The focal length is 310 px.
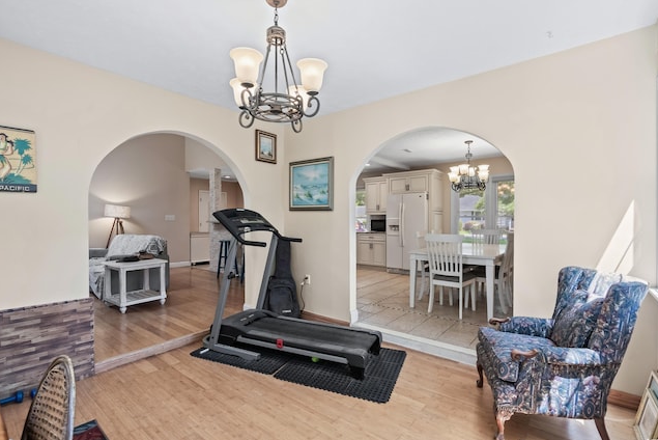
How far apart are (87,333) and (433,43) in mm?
3523

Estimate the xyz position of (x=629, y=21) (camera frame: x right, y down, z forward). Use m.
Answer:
(1.96, -1.29, 2.01)

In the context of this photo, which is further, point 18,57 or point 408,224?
point 408,224

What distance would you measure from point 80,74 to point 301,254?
2787 millimetres

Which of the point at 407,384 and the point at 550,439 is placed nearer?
the point at 550,439

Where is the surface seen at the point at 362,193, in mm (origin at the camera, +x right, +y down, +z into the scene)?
(885, -706, 8242)

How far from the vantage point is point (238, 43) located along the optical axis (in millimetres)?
2226

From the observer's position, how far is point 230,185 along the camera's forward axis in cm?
905

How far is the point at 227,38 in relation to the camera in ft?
7.12

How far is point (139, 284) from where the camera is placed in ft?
15.2

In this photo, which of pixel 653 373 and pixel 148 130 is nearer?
pixel 653 373

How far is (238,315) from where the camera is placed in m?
3.24

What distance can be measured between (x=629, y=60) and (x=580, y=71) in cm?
26

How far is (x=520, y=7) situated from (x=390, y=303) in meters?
3.53

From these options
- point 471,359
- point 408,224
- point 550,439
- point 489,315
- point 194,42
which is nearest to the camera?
point 550,439

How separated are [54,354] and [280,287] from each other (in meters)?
2.07

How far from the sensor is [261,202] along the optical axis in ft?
12.9

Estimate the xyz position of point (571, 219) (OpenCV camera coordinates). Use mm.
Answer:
(1840, -4, 2337)

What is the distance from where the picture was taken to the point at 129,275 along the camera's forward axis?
14.7 feet

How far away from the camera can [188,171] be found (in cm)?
762

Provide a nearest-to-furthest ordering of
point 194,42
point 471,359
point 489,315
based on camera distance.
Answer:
point 194,42 → point 471,359 → point 489,315

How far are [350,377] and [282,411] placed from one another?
25.3 inches

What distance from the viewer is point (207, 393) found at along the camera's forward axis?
227cm
